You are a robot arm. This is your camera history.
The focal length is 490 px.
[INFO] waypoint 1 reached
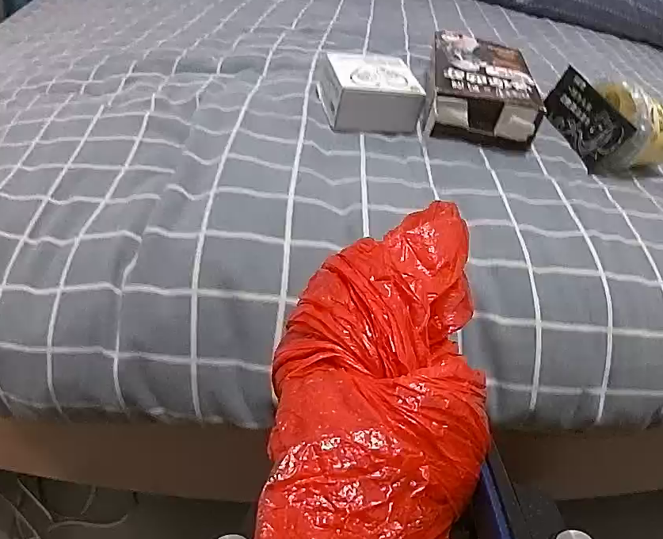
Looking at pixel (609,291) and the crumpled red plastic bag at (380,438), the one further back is pixel (609,291).
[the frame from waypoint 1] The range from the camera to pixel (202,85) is 0.431 meters.
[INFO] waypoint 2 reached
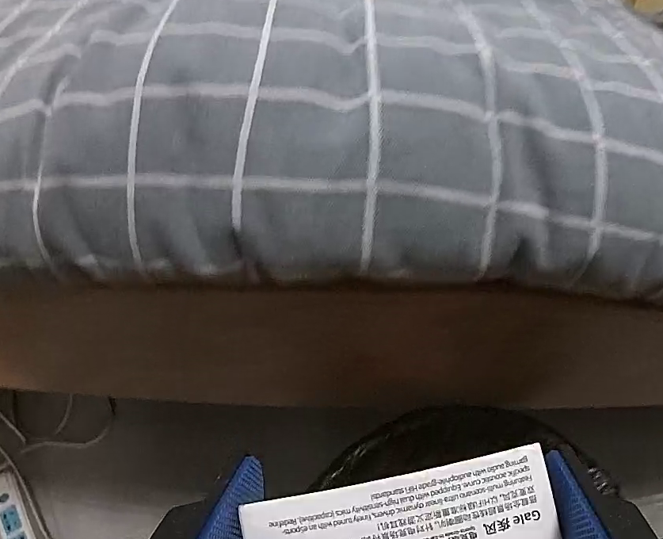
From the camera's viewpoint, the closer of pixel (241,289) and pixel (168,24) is pixel (168,24).
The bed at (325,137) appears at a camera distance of 0.177 meters.
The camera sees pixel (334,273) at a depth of 0.194 meters.
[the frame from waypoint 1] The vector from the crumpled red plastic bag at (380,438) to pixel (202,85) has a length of 0.426 meters.
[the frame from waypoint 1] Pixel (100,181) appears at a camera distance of 0.323 meters.
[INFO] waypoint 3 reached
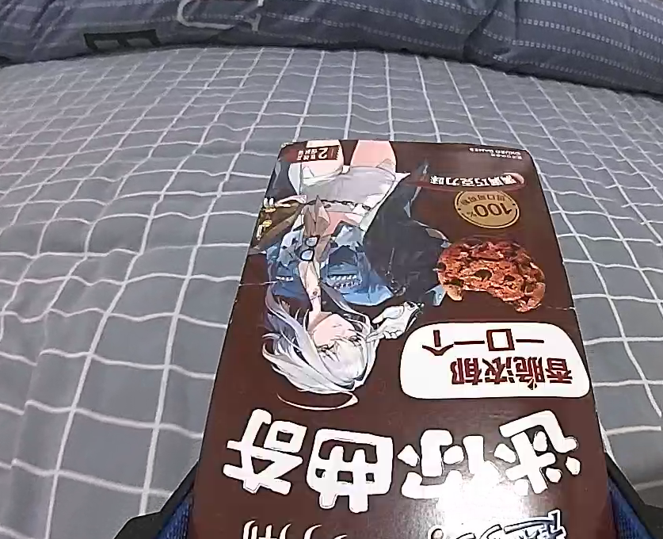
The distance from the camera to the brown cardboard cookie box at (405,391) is 0.102 meters.
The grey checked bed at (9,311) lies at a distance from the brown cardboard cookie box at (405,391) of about 0.314 meters.
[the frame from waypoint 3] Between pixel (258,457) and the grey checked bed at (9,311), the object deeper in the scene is the grey checked bed at (9,311).
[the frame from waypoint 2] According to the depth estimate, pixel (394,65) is 0.187 meters from the camera.
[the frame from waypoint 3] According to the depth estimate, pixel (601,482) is 0.082 meters from the camera.
